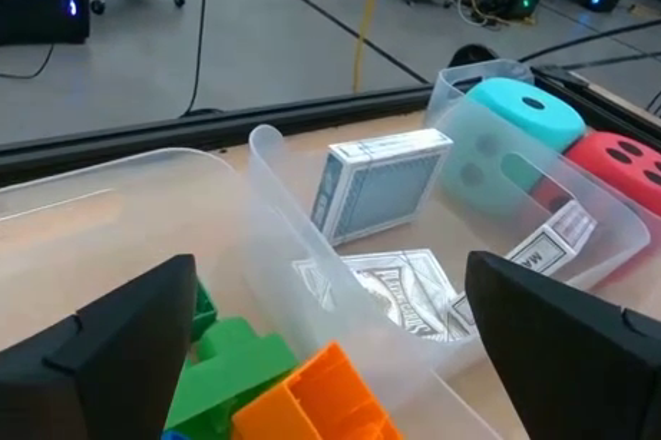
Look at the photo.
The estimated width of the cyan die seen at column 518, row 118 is 7.4 centimetres.
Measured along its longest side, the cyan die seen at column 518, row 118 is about 10.8 centimetres.
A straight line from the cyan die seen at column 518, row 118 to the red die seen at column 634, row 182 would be 8.0 centimetres long.
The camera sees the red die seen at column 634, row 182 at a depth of 28.5 centimetres.
